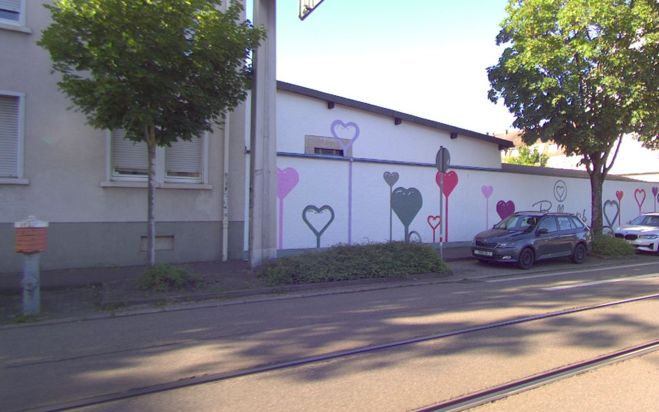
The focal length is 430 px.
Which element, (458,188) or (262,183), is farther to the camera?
(458,188)

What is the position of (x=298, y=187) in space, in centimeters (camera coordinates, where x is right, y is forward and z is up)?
(-87, 1251, 52)

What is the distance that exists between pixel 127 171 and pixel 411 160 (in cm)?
867

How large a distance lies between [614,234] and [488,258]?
5.60m

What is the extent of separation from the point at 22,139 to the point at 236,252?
5231mm

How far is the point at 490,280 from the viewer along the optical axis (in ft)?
30.5

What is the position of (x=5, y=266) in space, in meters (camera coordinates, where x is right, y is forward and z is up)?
(-6.75, 9.50, -1.20)

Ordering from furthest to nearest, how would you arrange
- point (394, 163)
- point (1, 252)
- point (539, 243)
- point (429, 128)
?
point (429, 128) → point (394, 163) → point (539, 243) → point (1, 252)

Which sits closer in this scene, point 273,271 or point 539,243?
point 273,271

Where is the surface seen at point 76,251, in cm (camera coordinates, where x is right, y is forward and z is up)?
(-565, 1009, -97)

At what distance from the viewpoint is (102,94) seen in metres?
7.04

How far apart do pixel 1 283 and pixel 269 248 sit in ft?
15.8

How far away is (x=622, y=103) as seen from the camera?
13506 mm

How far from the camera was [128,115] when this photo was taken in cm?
725

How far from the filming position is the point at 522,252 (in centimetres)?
1154

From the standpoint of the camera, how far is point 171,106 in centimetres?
857

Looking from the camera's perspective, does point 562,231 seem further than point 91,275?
Yes

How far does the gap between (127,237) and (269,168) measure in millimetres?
3801

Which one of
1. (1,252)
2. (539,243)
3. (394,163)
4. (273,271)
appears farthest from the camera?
(394,163)

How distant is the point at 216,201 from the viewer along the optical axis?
37.6ft

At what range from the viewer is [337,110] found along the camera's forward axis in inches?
530

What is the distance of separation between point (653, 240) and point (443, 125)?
27.8 feet

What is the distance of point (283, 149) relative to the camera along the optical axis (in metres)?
12.6
